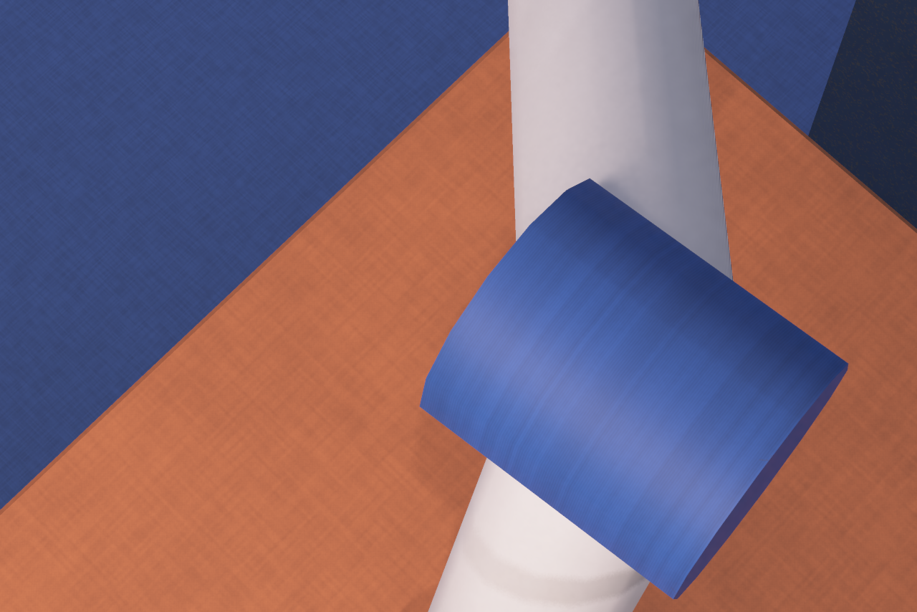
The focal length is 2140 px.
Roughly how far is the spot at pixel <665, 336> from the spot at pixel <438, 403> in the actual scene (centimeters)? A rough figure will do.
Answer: 4 cm
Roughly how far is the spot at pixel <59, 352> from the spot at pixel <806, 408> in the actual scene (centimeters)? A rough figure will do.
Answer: 106 cm
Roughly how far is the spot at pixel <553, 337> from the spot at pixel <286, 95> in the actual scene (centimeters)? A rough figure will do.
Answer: 108 cm
